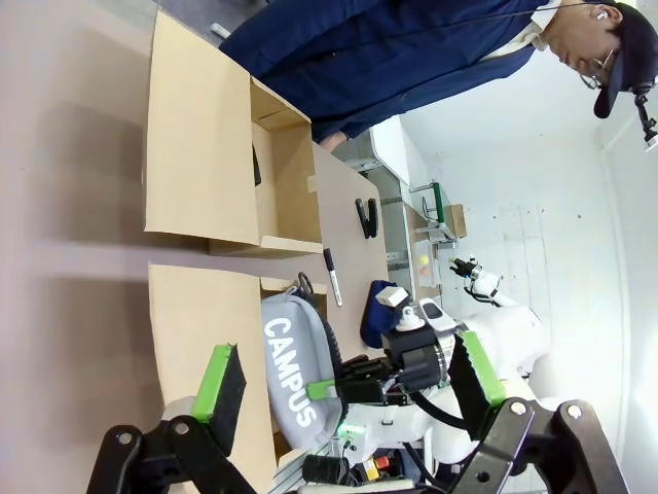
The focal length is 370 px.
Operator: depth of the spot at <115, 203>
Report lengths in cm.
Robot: 35.6 cm.
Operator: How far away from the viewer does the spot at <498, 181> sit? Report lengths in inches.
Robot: 138.6 in.
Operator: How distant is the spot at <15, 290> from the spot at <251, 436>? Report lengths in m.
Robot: 0.278 m.
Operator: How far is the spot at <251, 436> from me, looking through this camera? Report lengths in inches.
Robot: 14.2 in.
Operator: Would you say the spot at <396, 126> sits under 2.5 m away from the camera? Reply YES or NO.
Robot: YES.
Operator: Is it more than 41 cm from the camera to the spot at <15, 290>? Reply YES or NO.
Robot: NO.
